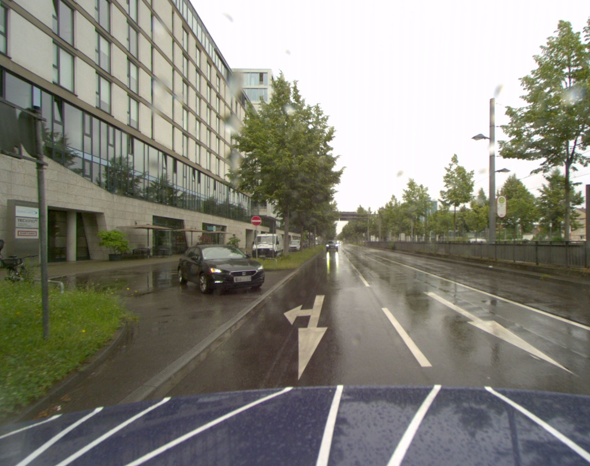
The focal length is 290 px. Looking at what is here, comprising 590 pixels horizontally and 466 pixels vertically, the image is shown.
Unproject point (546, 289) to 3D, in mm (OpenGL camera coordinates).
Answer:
(8300, -1849, -8249)

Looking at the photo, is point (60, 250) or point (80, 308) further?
point (60, 250)

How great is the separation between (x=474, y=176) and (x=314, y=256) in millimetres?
15249

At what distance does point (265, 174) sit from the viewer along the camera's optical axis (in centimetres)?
2067

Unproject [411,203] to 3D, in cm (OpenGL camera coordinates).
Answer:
(1220, 309, -2834)

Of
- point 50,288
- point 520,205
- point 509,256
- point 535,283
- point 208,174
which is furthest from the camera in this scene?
point 208,174

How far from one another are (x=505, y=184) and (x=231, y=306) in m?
55.0

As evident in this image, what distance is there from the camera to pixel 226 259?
10571mm

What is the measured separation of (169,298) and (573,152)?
1416 centimetres

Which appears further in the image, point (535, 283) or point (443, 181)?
point (443, 181)

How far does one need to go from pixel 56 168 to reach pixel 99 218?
4.49 metres

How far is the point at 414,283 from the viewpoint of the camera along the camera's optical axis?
9.87 meters

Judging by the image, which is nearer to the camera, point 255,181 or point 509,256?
point 509,256

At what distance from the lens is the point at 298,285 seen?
10.6m

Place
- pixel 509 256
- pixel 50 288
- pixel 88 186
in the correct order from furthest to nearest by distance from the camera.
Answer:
1. pixel 88 186
2. pixel 509 256
3. pixel 50 288

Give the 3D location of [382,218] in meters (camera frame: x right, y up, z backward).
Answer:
(15.23, 2.42, -47.87)

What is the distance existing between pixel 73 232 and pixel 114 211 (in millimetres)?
3051

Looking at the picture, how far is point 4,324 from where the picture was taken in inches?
212

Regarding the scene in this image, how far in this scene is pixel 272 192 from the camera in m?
20.4

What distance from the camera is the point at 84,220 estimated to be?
23.4 m

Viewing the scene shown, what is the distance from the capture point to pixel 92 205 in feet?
72.1

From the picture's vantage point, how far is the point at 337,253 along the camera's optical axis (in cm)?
4478

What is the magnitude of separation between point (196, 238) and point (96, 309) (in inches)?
1236
